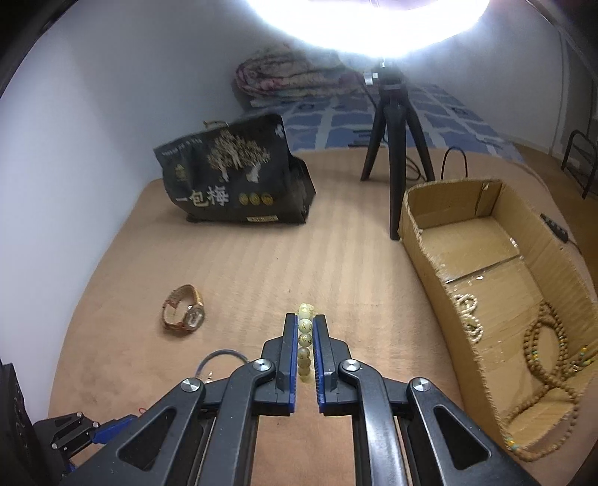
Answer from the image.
Could you check which is nearer to the camera, the folded quilt near column 283, row 75 or the cardboard box near column 429, row 262?
cardboard box
Camera distance of the black snack bag near column 235, row 180? Give it in centimetres. Digits only.
28.7
The black tripod near column 396, row 150 — depth? Give it in centimetres. Digits only.
21.5
the depth at the point at column 121, row 314? Give it in centimetres. Digits only.
27.8
Estimate the distance from the camera to the point at column 238, row 188. Give it in centimetres. Digits only.
29.3
Kindly provide the distance between the black snack bag near column 235, row 180 and the point at column 139, row 371. Give it in centimetres. Digits only.
28.6
By what amount is the point at column 277, row 72 deeper than the point at column 153, row 354? Give it in centimetres. Digits only.
50.2
